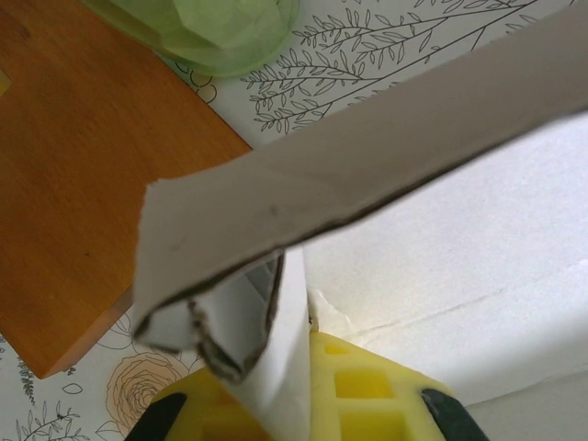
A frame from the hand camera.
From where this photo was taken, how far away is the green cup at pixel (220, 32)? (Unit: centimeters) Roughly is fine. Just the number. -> 10
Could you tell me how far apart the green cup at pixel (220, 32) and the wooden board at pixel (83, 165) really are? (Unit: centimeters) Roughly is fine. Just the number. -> 7
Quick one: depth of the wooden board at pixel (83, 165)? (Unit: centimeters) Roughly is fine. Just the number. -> 13
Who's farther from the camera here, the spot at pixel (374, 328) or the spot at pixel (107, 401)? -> spot at pixel (107, 401)
